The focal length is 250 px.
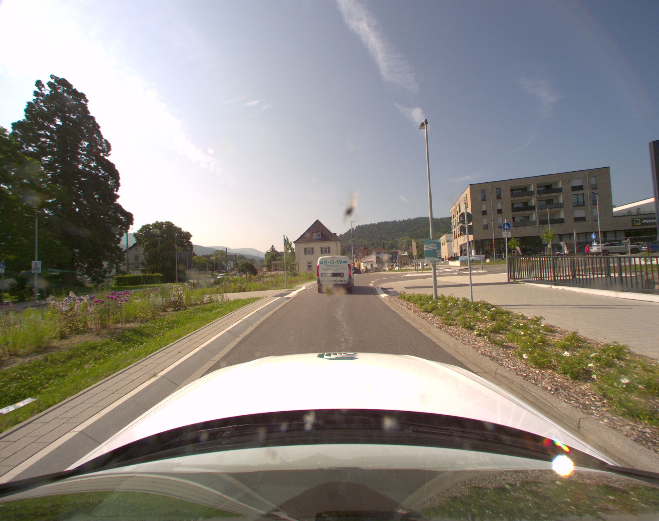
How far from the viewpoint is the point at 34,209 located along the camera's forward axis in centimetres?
2493

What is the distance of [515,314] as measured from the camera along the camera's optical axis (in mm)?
6455

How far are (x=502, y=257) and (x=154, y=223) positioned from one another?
9433 cm

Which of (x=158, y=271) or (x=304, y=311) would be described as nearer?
(x=304, y=311)

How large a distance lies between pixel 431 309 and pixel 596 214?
63.9 metres

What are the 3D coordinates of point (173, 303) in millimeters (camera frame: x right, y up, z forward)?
(-5586, -1528, 8590)

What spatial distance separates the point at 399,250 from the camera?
66.5 metres

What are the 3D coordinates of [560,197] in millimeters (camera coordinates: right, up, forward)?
(46086, 12485, 50271)

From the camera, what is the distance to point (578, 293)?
8797 mm

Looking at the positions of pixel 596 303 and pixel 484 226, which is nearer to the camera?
pixel 596 303

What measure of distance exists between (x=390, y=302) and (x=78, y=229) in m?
42.0

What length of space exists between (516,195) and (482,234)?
10055mm

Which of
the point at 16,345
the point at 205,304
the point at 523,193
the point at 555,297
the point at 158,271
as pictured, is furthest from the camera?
the point at 523,193

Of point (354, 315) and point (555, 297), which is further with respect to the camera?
point (555, 297)

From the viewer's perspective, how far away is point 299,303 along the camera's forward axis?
9.18m

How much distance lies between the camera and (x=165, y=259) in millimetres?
49270

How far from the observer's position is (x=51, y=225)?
1146 inches

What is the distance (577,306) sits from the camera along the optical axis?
275 inches

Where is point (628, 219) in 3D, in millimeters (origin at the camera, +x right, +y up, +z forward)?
(55206, 7305, 46253)

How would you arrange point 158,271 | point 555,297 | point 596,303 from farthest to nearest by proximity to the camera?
point 158,271 > point 555,297 > point 596,303

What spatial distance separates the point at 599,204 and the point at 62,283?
89.2 meters

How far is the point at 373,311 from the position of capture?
288 inches

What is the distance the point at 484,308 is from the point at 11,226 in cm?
3501
